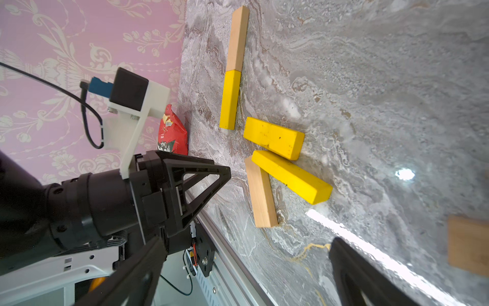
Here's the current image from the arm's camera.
Teleop check: in the wrist view, should I jog up or down to line up with the stem seen at (232, 100), and how far? Give it in cm. No need to be exact. Return JSON. Positive means down.
=> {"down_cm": -3}
How far does the TCP still need to travel forward to reach the level of the stem seen at (232, 100)? Give it in cm. No need to be exact. Return JSON.
=> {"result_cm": 23}
Left or right: where is the stem seen at (232, 100) relative to the jaws? Return JSON.
=> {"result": "left"}
